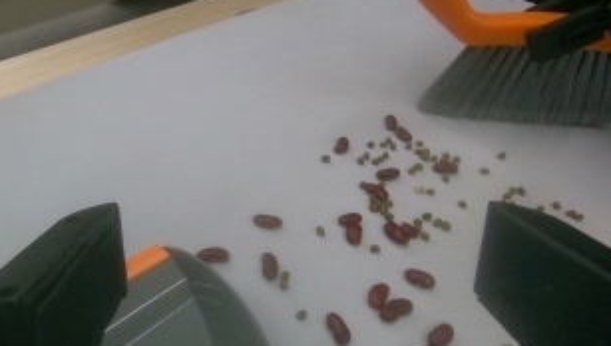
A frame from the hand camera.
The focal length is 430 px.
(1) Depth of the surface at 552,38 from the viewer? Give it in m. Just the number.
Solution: 0.297
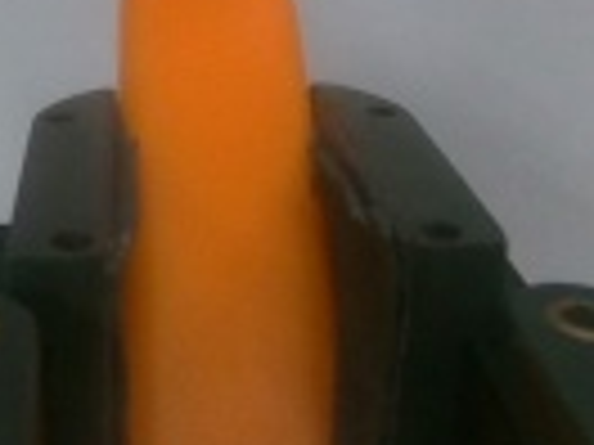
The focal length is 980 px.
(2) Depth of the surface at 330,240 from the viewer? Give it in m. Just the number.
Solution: 0.084
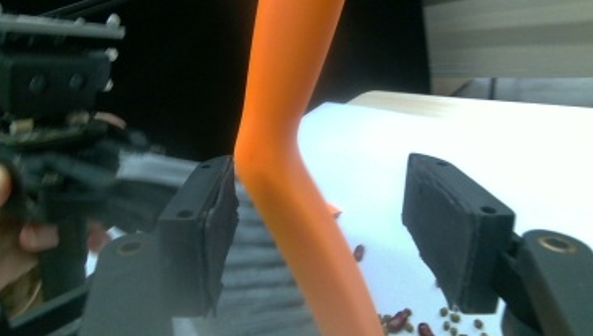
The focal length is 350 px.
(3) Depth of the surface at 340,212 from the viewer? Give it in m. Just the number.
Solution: 0.357
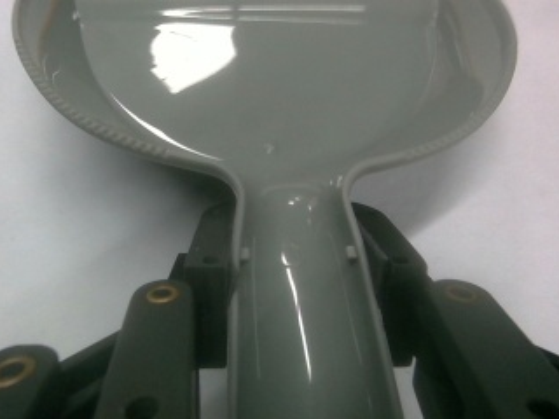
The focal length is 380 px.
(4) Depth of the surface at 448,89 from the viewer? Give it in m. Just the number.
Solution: 0.168
